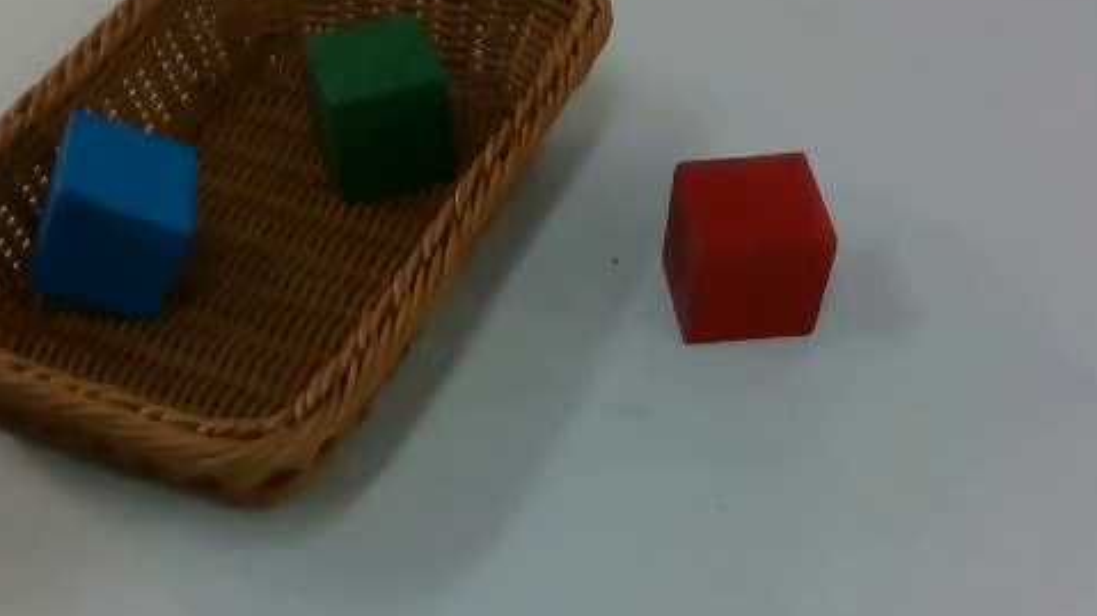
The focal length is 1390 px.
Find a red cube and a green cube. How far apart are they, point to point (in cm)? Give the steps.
Red cube: pixel (750, 230), depth ≈ 50.2 cm
Green cube: pixel (376, 76), depth ≈ 55.5 cm
Difference across the image ≈ 15.1 cm
Depth difference = 55.5 − 50.2 = 5.3 cm
Distance = √(difference across the image² + depth difference²) = √(15.1² + 5.3²) = 16.0 cm
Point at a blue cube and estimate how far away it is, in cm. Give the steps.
Pixel: (113, 243)
Opposite edges: (94, 306), (143, 133)
Size in the image = √((143 − 94)² + (306 − 133)²) = 180 px
Actual size ≈ 6.9 cm
Distance from the camera = focal length × actual size ÷ size in the image = 1390 × 6.9 ÷ 180 = 53.3 cm
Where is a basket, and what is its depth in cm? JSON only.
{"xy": [225, 397], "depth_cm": 51.7}
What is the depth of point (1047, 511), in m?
0.477
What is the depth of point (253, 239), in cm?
57.5
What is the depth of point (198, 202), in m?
0.591
